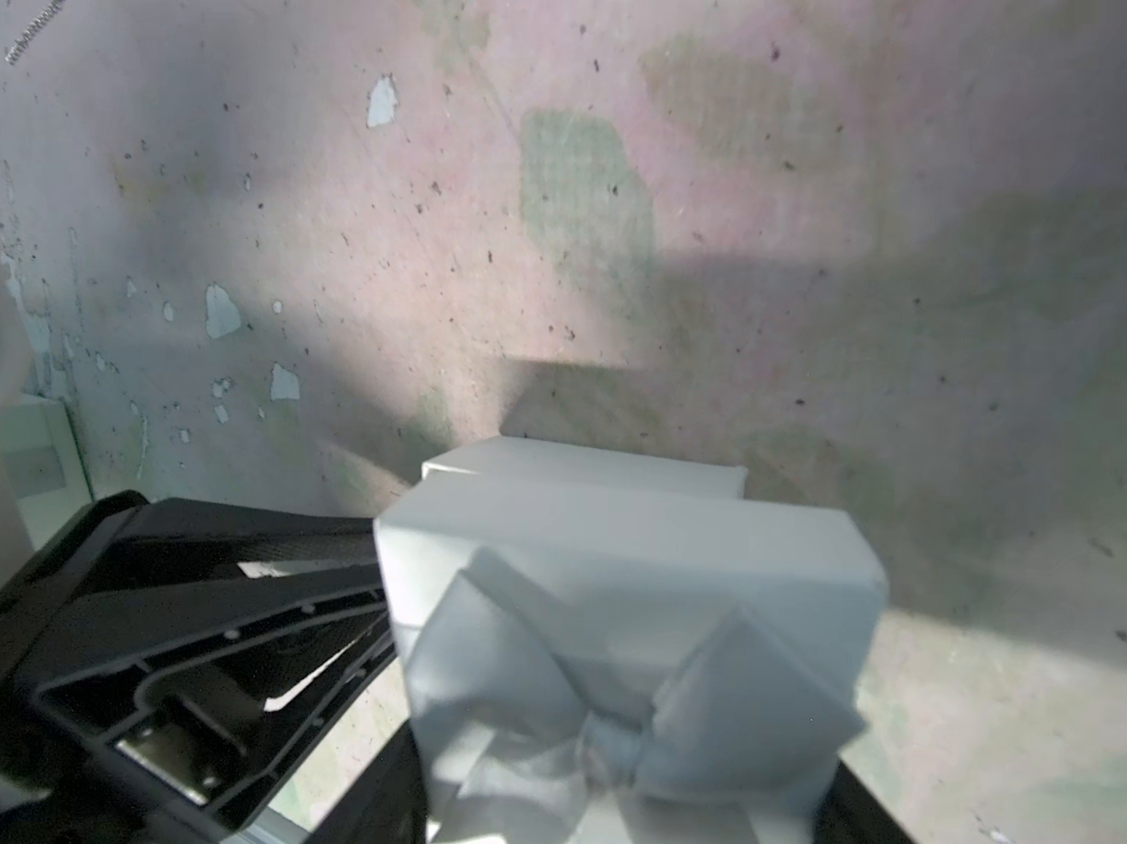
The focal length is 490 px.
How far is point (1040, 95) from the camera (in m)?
0.084
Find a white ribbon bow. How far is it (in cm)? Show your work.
Location: (748, 727)
Opposite edges: (411, 709), (833, 764)
Span in the image = sqrt((833 - 411)^2 + (764 - 709)^2) = 426 px
Actual span ≈ 6.0 cm
Distance = focal length * actual span / span in the image = 490 * 6.0 / 426 = 6.9 cm
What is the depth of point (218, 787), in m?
0.117
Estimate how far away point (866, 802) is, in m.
0.071
